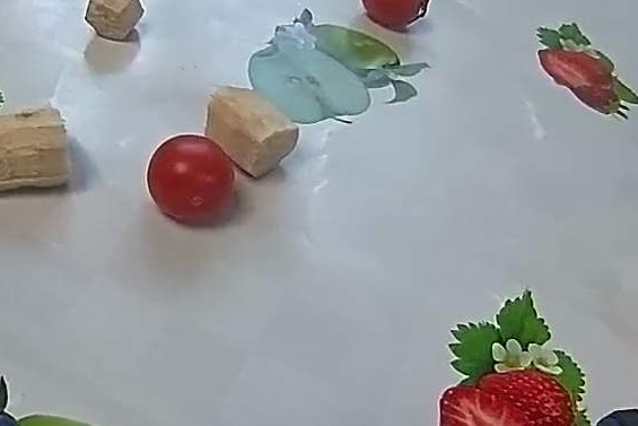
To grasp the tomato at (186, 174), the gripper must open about 32 millimetres.
